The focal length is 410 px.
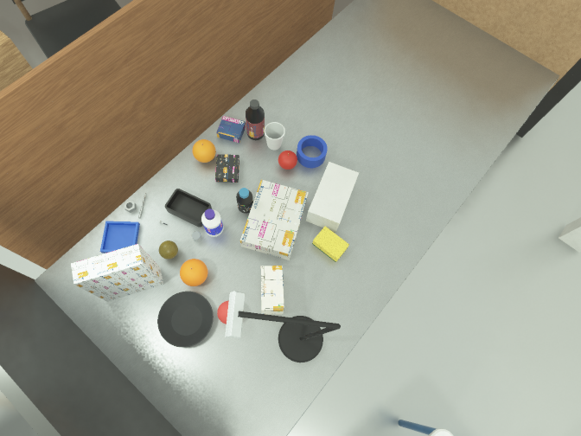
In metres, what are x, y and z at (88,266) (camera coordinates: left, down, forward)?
(0.502, 0.119, 1.000)

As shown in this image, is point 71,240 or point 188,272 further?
point 71,240

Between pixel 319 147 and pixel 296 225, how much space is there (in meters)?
0.325

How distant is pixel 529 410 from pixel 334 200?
145.3 centimetres

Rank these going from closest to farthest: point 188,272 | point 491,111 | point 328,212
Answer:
point 188,272
point 328,212
point 491,111

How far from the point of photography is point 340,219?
1.243 m

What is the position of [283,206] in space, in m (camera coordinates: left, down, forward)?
(0.023, -0.037, 1.273)

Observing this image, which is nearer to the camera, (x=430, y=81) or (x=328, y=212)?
(x=328, y=212)

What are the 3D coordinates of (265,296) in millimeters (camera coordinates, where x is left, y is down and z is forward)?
(69, 219, 1137)

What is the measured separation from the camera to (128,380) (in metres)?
1.108

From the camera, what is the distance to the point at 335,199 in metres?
1.268

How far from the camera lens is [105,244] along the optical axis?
1.254 m

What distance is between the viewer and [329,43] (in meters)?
1.617

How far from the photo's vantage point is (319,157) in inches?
53.58

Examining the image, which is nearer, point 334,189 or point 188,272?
point 188,272

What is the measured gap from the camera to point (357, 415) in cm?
181.4

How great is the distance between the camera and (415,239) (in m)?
1.319

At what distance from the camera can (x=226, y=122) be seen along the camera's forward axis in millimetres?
1414

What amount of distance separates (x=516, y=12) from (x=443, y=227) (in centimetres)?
90.5

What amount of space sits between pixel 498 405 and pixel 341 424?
2.370 ft

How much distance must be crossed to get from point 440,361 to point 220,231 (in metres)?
1.292

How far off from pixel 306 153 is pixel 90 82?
0.713 m

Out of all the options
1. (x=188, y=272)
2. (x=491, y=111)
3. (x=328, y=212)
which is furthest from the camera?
(x=491, y=111)
